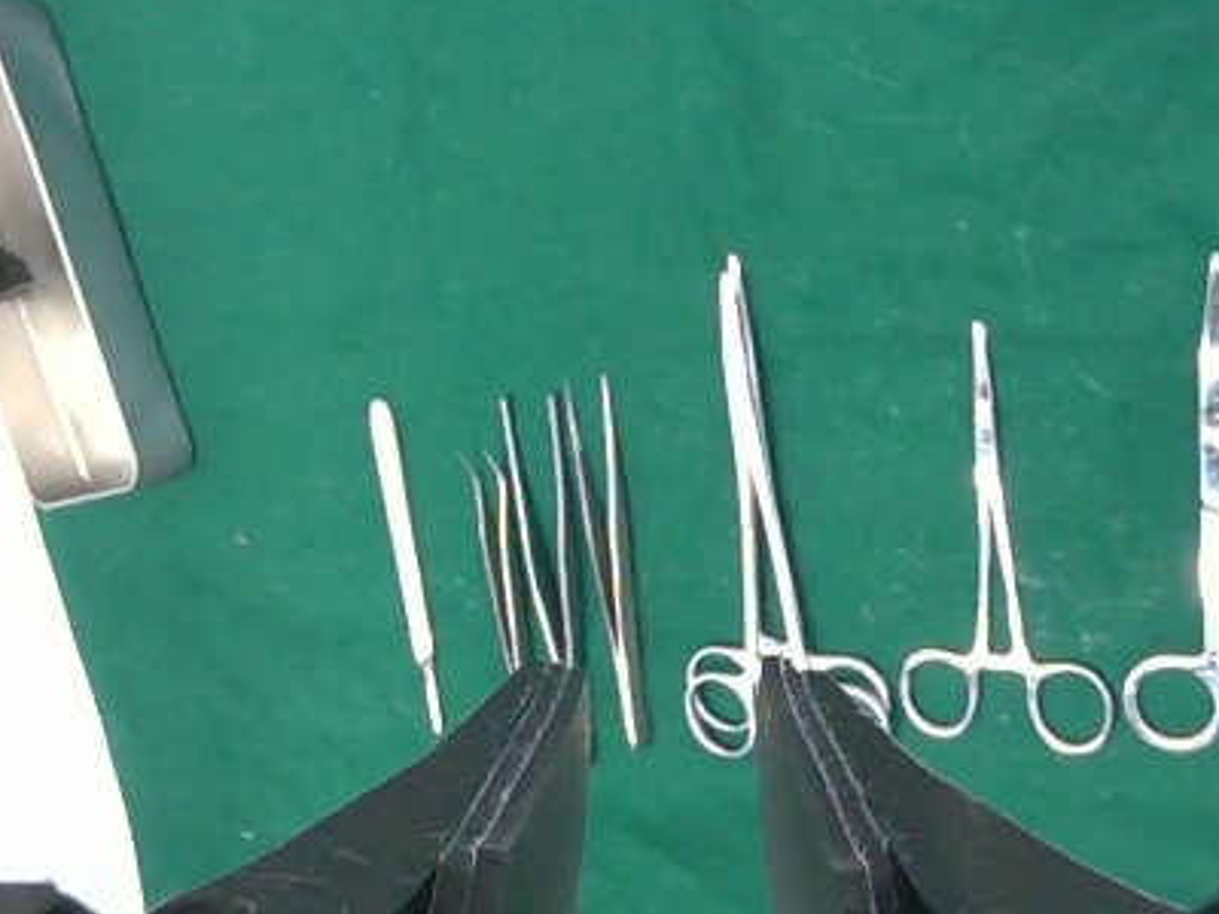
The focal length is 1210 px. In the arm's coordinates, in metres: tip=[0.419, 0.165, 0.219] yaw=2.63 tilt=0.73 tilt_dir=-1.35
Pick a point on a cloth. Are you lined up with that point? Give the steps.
Cloth: pixel (452, 80)
Where the gripper would land if lowered straight down: (1067, 360)
Offset right in the picture ≈ -0.204 m
Offset up in the picture ≈ 0.069 m
Picture right, in the arm's axes = (cos(yaw), sin(yaw)) = (cos(2.63), sin(2.63)) = (-0.872, 0.490)
Picture up, in the arm's axes = (-sin(yaw), cos(yaw)) = (-0.490, -0.872)
Move = offset right × picture right + offset up × picture up = -0.204 × (-0.872, 0.490) + 0.069 × (-0.490, -0.872) = (0.144, -0.160) m
New position = tip + move = (0.419, 0.165) + (0.144, -0.160) = (0.563, 0.005) m
Length of the move = √(0.144² + (-0.160)²) = 0.215 m
Lined up (within 0.02 m)? 0.215 ≥ 0.02, so no
